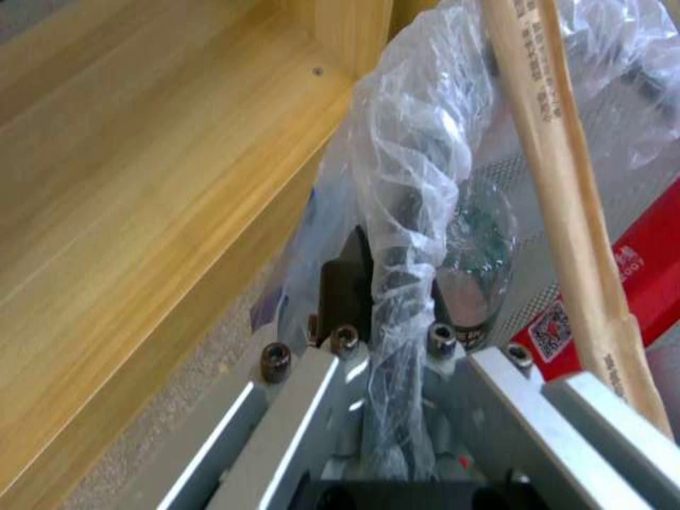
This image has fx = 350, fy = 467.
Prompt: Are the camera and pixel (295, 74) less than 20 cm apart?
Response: no

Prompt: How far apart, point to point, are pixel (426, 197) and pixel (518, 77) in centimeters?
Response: approx. 3.9 cm

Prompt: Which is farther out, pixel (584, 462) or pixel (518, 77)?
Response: pixel (518, 77)

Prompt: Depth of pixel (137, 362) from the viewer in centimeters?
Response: approx. 34.2 cm

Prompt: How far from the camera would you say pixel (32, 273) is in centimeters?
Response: approx. 34.8 cm

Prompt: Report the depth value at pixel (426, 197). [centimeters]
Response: approx. 10.9 cm

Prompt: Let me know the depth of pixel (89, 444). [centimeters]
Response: approx. 34.6 cm

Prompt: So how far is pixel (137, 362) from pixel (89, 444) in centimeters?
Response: approx. 8.2 cm

